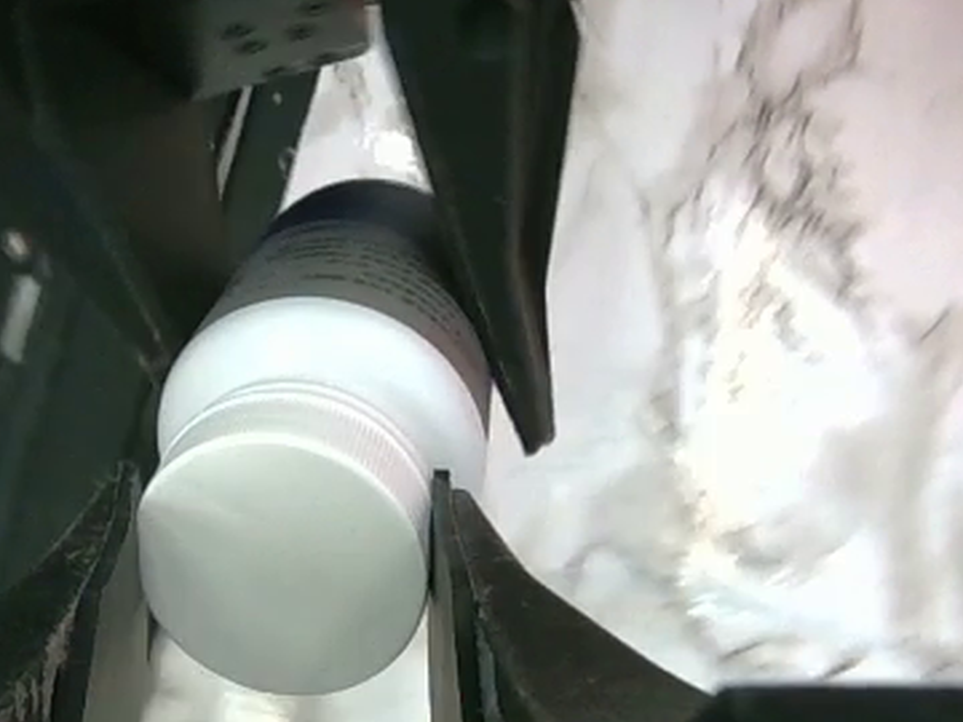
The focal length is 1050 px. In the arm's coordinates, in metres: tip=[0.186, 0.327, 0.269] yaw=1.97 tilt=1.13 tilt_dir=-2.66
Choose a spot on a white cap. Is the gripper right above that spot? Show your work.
White cap: at (287, 570)
Spot straight below the gripper: (296, 516)
Offset right in the image ≈ 0.002 m
Offset up in the image ≈ -0.008 m
Image right, in the arm's axes = (cos(yaw), sin(yaw)) = (cos(1.97), sin(1.97)) = (-0.389, 0.921)
Image up, in the arm's axes = (-sin(yaw), cos(yaw)) = (-0.921, -0.389)
Move = offset right × image right + offset up × image up = 0.002 × (-0.389, 0.921) + (-0.008) × (-0.921, -0.389) = (0.007, 0.005) m
Target = tip + move = (0.186, 0.327) + (0.007, 0.005) = (0.193, 0.332) m
Length of the move = √(0.007² + 0.005²) = 0.009 m
Lined up (within 0.02 m)? 0.009 < 0.02, so yes
